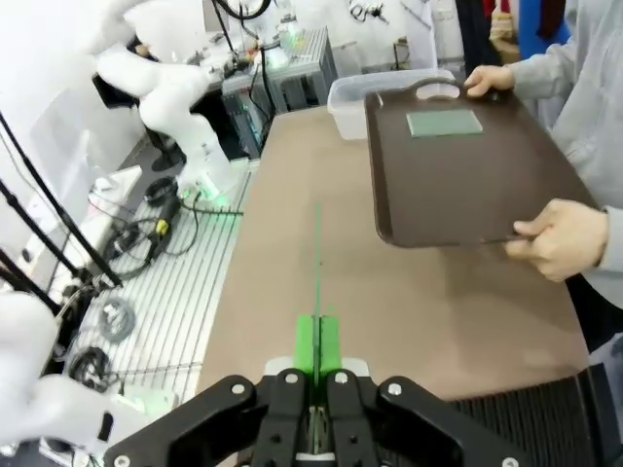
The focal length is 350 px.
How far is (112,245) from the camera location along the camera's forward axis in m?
0.999

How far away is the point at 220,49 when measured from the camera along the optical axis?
7.628ft

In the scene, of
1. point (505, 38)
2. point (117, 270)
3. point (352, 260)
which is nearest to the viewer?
point (352, 260)

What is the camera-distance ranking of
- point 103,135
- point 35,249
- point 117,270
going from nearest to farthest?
point 117,270 < point 35,249 < point 103,135

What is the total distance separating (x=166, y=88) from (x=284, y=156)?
37.4 centimetres

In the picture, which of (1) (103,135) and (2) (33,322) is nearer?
(2) (33,322)

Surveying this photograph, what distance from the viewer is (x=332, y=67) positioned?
233.2 centimetres

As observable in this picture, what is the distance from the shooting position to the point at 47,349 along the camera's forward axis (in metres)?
0.408

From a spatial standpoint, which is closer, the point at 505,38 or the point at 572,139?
the point at 572,139

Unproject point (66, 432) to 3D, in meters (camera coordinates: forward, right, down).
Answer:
(0.392, -0.384, 0.301)

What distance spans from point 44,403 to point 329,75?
2249 millimetres

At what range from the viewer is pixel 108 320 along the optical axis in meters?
0.810

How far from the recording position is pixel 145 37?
8.740ft

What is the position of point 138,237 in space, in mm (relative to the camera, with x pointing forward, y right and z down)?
(1020, -548, -12)

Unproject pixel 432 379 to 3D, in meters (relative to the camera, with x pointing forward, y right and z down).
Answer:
(0.420, 0.162, 0.184)

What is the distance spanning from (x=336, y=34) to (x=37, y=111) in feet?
8.636

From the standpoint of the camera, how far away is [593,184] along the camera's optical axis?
372mm

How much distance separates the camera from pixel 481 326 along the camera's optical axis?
1.478ft

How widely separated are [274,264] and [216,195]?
48.9cm

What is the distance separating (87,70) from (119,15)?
2.453 m

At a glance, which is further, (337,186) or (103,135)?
(103,135)

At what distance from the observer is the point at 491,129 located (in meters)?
0.494

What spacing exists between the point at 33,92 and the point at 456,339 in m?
3.071
